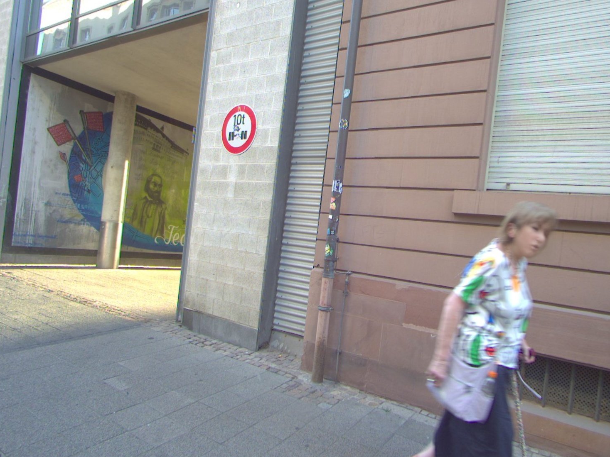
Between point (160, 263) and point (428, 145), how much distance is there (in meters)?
10.4

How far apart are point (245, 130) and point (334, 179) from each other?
1.39 metres

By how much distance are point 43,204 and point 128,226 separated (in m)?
2.08

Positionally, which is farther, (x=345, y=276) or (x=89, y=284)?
(x=89, y=284)

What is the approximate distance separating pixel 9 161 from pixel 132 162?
111 inches

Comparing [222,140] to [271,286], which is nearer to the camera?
[271,286]

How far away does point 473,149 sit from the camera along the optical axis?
133 inches

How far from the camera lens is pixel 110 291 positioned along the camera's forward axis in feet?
24.8

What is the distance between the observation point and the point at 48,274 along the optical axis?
866 centimetres

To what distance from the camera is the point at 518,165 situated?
3391 millimetres

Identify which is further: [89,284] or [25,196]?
[25,196]

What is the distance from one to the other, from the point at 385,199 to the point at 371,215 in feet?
0.68

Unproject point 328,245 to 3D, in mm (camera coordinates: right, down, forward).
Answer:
(237, 169, 4080)

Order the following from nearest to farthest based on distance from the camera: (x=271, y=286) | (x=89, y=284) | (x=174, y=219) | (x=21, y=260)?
(x=271, y=286), (x=89, y=284), (x=21, y=260), (x=174, y=219)

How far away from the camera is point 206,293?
16.8 feet

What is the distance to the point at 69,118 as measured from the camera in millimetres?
10197

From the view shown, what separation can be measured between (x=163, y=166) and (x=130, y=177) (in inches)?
41.9

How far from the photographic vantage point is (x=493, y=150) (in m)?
3.52

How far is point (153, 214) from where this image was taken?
39.8 ft

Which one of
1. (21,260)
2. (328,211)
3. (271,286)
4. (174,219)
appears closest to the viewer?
(328,211)

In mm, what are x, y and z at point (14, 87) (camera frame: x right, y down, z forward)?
(-6138, -2864, 9285)

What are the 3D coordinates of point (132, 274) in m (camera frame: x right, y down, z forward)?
(-4.11, 1.07, 10.09)

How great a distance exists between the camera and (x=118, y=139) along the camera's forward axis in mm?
10415
